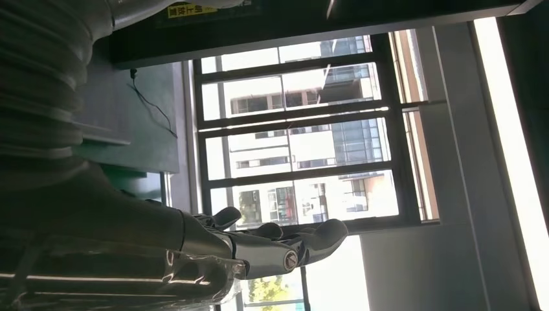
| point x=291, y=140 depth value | 307.6 cm. |
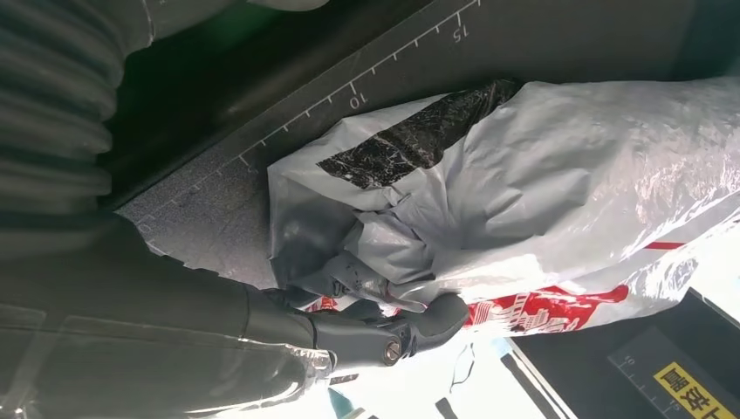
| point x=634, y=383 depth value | 29.0 cm. |
